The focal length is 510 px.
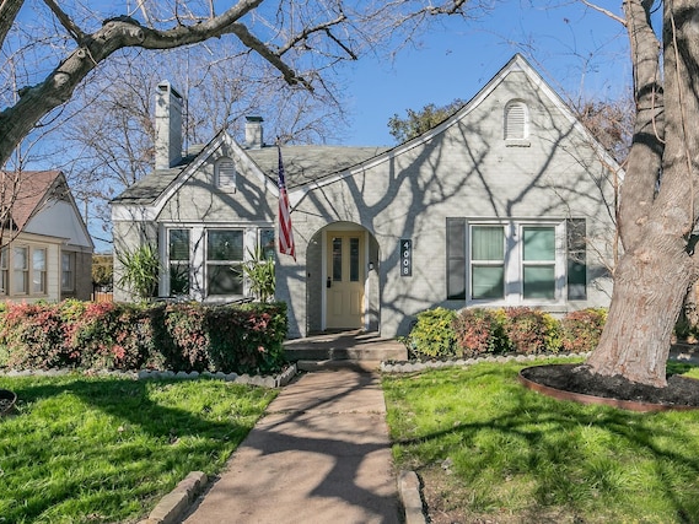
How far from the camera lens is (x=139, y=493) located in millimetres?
3836

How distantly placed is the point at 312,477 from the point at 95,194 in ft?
86.0

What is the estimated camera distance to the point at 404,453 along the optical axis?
15.4ft

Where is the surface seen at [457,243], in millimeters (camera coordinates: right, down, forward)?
(2286, -391, 10746)

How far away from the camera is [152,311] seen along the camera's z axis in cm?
811

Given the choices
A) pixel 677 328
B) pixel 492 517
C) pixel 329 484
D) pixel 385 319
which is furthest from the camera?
pixel 677 328

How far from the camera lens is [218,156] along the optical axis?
11548 millimetres

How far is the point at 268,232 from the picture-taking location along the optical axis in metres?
11.7

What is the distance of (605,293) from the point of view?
10.8 metres

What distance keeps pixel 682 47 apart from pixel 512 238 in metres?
5.54

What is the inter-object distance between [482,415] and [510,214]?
21.3 ft

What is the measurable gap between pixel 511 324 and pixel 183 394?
19.1 ft

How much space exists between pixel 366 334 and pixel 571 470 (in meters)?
7.55

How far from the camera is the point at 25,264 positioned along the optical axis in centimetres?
1724

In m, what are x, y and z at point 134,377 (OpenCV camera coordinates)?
(-3.27, 1.76, 7.83)

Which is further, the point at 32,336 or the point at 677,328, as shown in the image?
the point at 677,328

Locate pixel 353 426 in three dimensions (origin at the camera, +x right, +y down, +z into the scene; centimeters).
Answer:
(4, 182, 565)

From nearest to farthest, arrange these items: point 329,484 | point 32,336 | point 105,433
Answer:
point 329,484
point 105,433
point 32,336

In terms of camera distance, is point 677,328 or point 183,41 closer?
point 183,41

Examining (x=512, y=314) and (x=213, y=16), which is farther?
(x=512, y=314)

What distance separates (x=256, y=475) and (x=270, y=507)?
0.60 m

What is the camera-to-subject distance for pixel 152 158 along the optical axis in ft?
86.0

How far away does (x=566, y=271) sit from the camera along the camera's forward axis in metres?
10.8
